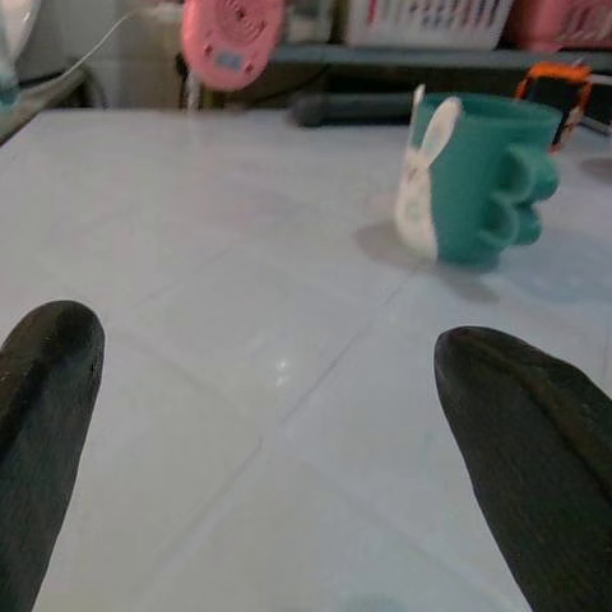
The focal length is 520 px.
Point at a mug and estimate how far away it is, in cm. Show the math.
Location: (480, 177)
Edges: (404, 167), (552, 193)
Apparent size = √((552 − 404)² + (193 − 167)²) = 150 px
Physical size ≈ 8.3 cm
Distance = focal length × physical size ÷ apparent size = 520 × 8.3 ÷ 150 = 28.8 cm
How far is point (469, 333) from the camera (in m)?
0.095
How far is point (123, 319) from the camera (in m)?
0.273
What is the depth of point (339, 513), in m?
0.178
